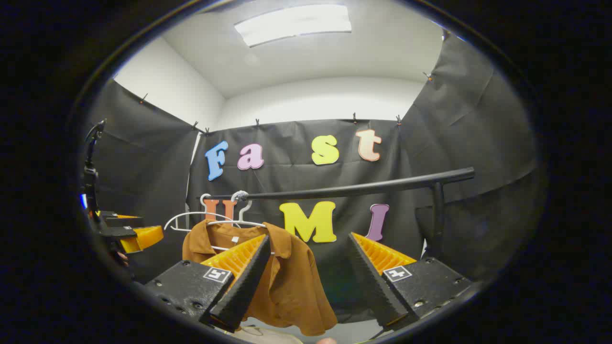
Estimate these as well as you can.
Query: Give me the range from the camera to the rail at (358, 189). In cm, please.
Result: 20.8 cm.
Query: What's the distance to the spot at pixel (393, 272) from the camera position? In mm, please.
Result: 65 mm.
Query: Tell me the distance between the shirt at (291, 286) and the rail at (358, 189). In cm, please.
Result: 35.9 cm.
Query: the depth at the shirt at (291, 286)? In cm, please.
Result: 31.5 cm.
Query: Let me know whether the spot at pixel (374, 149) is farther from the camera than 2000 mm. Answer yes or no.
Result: No.
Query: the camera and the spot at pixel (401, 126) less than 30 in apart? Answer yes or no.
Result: No.
